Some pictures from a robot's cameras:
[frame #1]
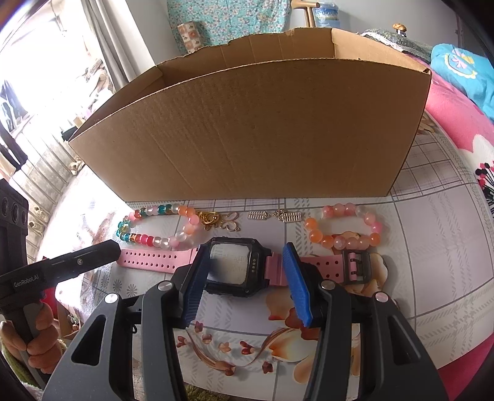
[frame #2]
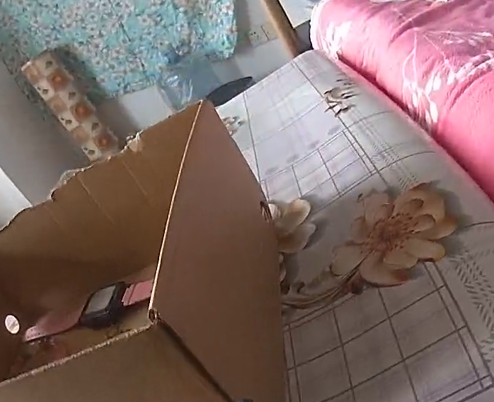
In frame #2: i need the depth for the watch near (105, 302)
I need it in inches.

13.6 inches

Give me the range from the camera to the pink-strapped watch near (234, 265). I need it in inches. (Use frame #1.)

4.9 inches

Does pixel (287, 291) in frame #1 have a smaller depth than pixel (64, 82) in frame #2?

Yes

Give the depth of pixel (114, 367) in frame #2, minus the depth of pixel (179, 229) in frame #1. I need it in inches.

-1.4 inches

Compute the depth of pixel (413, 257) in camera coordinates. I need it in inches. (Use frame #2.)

9.2 inches

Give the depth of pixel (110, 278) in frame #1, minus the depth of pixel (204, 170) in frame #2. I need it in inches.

-3.1 inches

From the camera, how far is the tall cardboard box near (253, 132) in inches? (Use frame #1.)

4.3 inches

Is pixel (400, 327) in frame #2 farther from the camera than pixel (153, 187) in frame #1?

Yes

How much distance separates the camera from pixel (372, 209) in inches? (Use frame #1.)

5.2 inches

